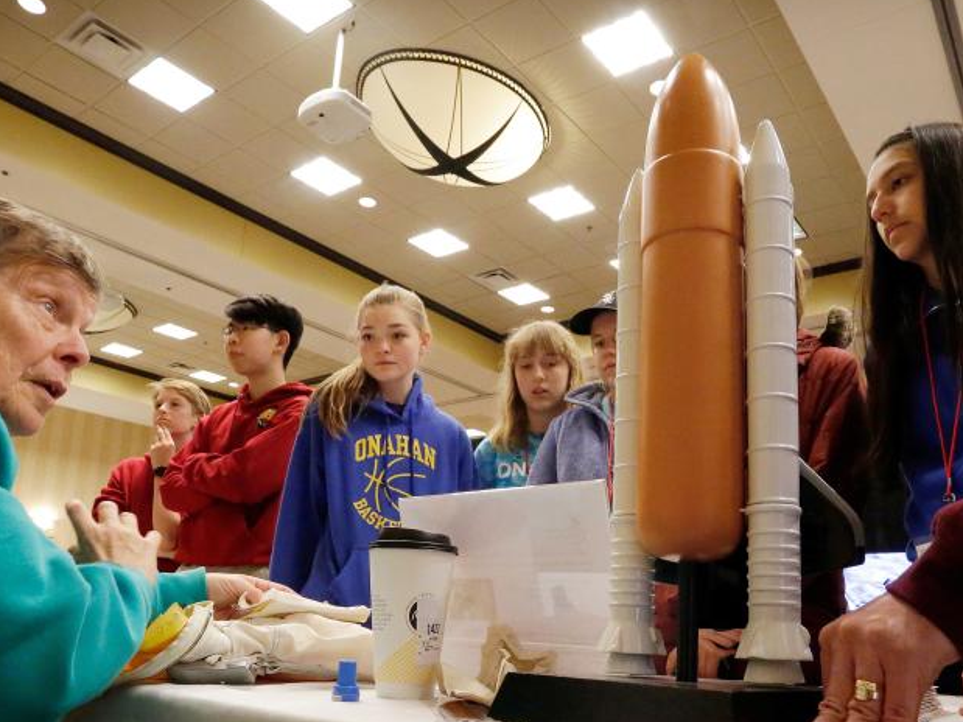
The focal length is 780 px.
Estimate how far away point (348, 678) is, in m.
0.791
